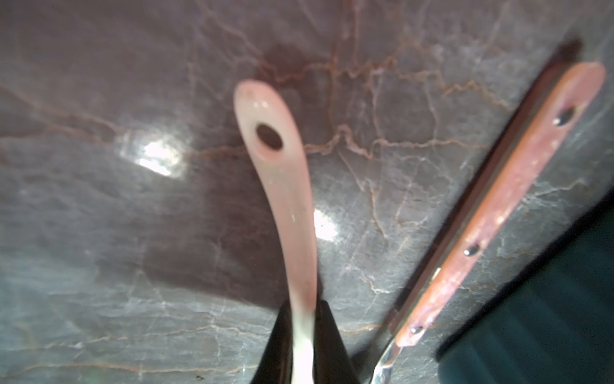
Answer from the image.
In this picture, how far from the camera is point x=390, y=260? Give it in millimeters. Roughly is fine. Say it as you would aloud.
ninety-one millimetres
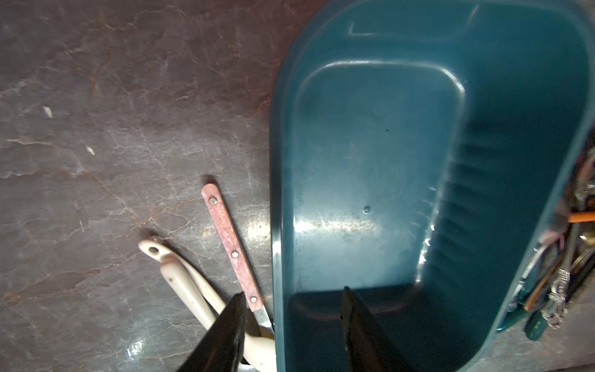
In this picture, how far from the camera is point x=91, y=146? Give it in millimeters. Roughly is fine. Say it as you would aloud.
one hundred forty-one millimetres
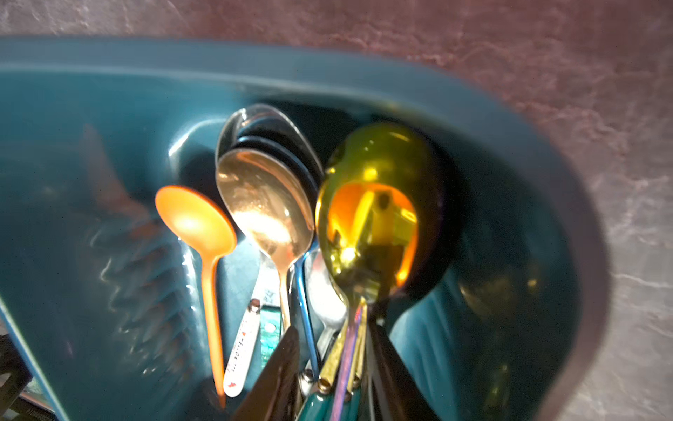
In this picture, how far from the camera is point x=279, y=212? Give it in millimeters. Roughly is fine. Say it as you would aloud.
eighty-nine millimetres
